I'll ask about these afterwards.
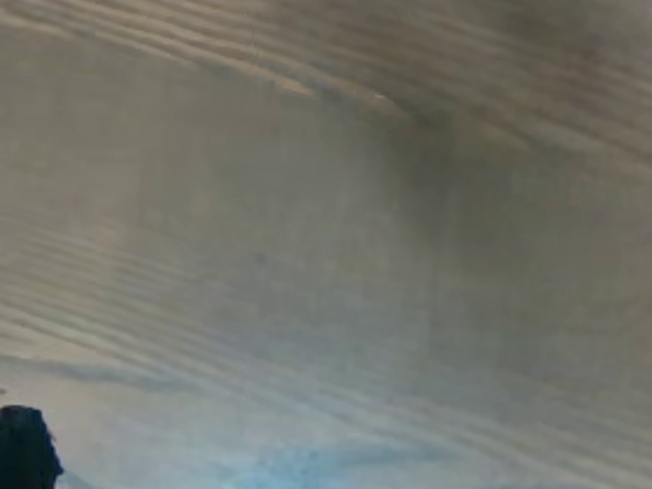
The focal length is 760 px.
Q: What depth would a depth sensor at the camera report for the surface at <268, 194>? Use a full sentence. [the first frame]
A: Looking through the camera, the surface at <268, 194> is about 45.2 cm away.
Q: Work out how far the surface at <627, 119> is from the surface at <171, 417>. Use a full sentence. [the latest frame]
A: Taking depth into account, the surface at <627, 119> and the surface at <171, 417> are 31.8 cm apart.
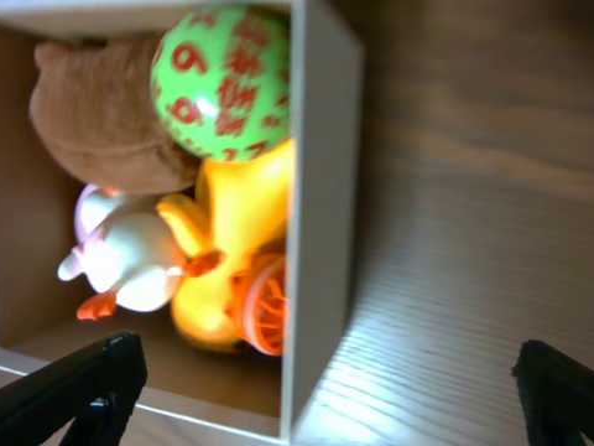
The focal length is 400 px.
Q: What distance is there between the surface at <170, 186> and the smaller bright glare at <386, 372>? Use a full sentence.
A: The surface at <170, 186> and the smaller bright glare at <386, 372> are 17.7 cm apart.
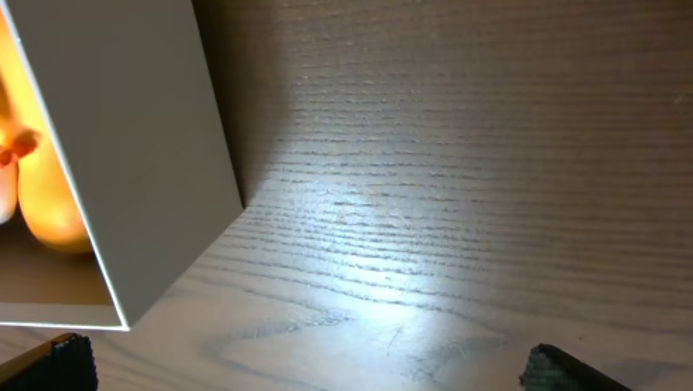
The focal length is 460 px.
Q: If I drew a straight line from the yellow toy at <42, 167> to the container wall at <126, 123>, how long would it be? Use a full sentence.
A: The distance from the yellow toy at <42, 167> to the container wall at <126, 123> is 6.0 cm.
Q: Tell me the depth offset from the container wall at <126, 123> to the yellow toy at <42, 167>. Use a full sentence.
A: From the camera, the yellow toy at <42, 167> is more distant than the container wall at <126, 123> by 2.7 cm.
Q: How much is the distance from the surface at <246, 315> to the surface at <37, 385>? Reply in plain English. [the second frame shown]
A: Straight-line distance, the surface at <246, 315> to the surface at <37, 385>: 12.3 cm.
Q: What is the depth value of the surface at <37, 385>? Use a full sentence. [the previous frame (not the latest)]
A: Relative to the camera, the surface at <37, 385> sits at a depth of 7.3 cm.
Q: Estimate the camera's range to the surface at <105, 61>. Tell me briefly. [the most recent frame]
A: The scene depth at the surface at <105, 61> is 15.3 cm.
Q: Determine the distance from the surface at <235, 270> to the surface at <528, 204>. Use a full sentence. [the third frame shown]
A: Between the surface at <235, 270> and the surface at <528, 204>, the distance is 16.2 cm.
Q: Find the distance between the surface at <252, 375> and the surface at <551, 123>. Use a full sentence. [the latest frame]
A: Measured point to point, the surface at <252, 375> and the surface at <551, 123> are 23.3 cm apart.
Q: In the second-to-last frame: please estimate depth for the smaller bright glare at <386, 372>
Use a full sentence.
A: The camera sees the smaller bright glare at <386, 372> at a depth of 25.9 cm.
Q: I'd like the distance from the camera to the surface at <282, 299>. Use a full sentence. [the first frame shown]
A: Along the camera's viewing axis, the surface at <282, 299> is 44.0 cm out.
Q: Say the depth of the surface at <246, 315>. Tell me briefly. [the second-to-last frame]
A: The surface at <246, 315> is at a depth of 19.4 cm.
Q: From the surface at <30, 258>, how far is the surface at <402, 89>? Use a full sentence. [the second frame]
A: Going straight from the surface at <30, 258> to the surface at <402, 89> covers 23.9 cm.
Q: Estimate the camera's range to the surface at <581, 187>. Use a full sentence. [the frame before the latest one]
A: The distance from the camera to the surface at <581, 187> is 20.3 cm.
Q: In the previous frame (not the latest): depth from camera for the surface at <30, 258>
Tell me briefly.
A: The surface at <30, 258> is at a depth of 24.6 cm.
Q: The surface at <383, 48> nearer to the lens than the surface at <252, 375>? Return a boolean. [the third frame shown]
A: True
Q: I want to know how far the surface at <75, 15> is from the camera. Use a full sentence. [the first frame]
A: From the look of it, the surface at <75, 15> is 48.1 cm from the camera.
